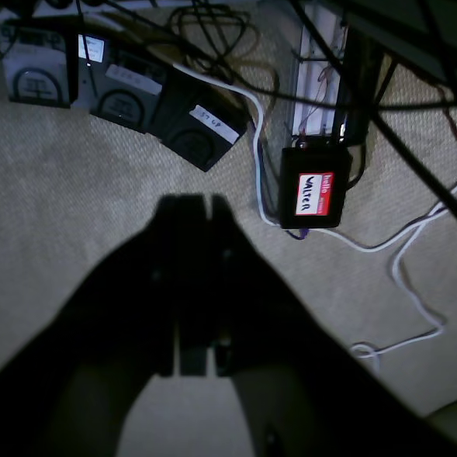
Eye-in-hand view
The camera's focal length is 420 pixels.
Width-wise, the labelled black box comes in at nine centimetres.
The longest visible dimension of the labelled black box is twelve centimetres.
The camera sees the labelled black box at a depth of fifty-six centimetres.
